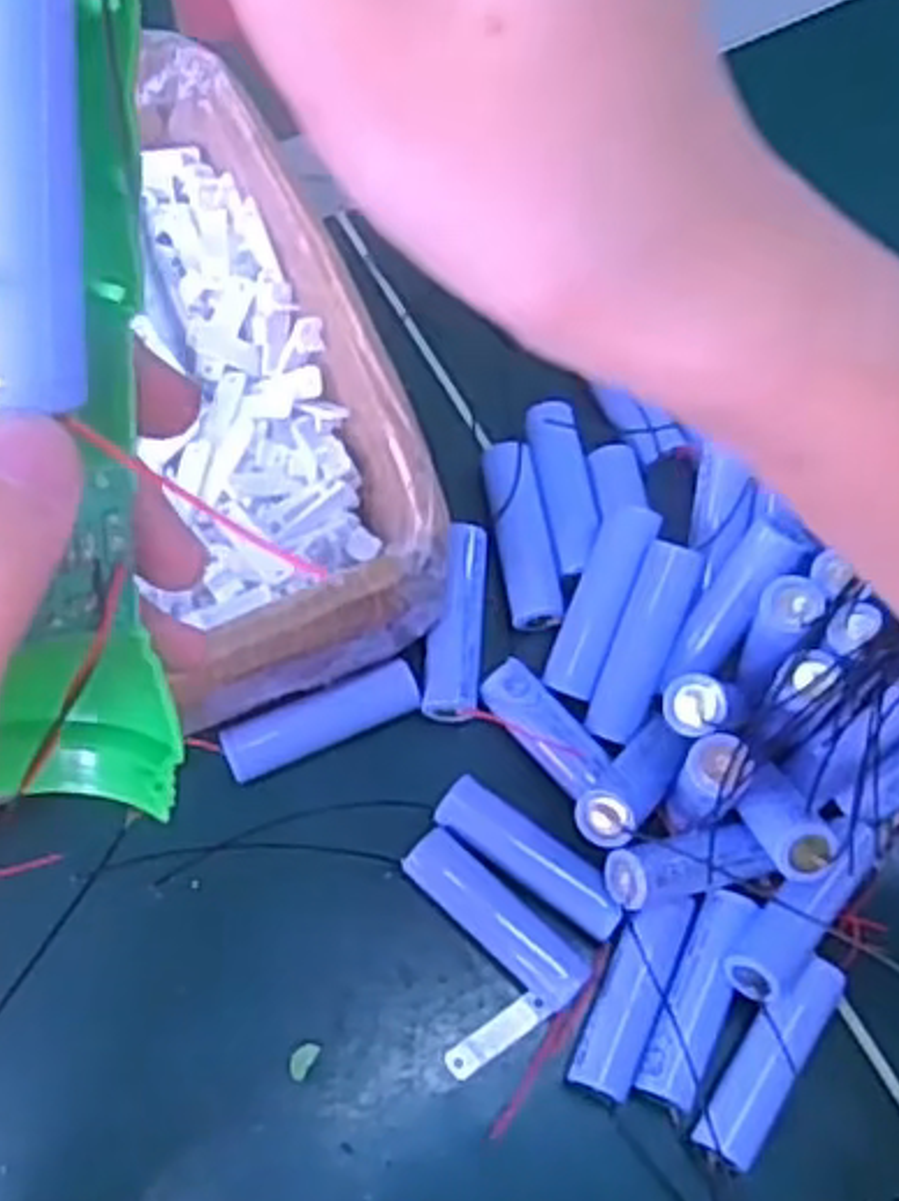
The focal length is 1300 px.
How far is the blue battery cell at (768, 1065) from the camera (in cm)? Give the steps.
Endpoints: (825, 959), (717, 1159)
True size ≈ 6.7 cm
Apparent size = √((825 - 717)² + (1159 - 959)²) = 227 px
Distance from the camera = focal length · true size / apparent size = 1300 · 6.7 / 227 = 38.4 cm
